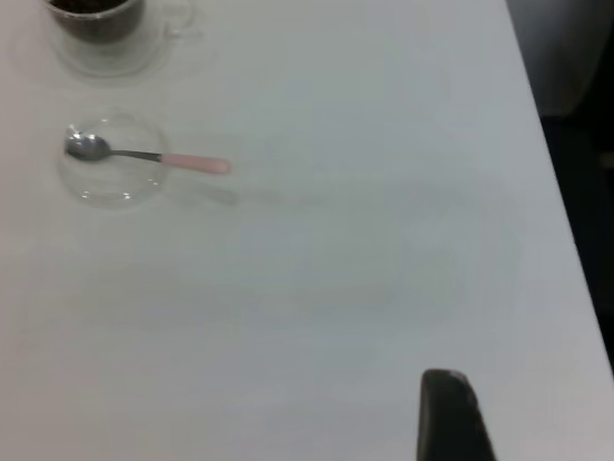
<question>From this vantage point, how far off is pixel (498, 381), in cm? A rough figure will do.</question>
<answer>46 centimeters</answer>
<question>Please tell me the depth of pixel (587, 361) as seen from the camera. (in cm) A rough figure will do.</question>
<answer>47 centimeters</answer>
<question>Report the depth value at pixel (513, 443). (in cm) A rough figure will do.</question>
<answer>44 centimeters</answer>
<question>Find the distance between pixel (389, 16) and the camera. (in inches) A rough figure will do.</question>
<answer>24 inches</answer>
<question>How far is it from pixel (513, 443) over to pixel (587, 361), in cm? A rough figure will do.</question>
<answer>8 centimeters</answer>
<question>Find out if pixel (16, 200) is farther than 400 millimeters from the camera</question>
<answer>Yes</answer>
